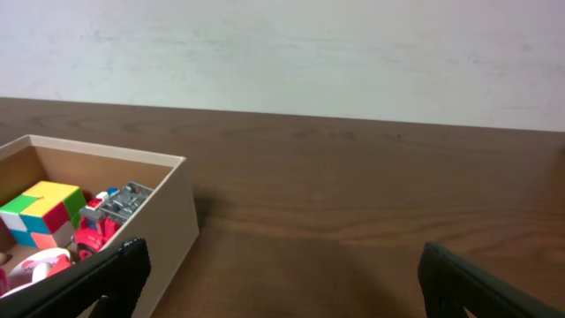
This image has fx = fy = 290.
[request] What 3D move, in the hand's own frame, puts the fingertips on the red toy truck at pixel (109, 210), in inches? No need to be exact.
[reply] Left: 6 in / down: 3 in / forward: 5 in
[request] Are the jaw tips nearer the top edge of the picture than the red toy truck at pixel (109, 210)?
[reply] No
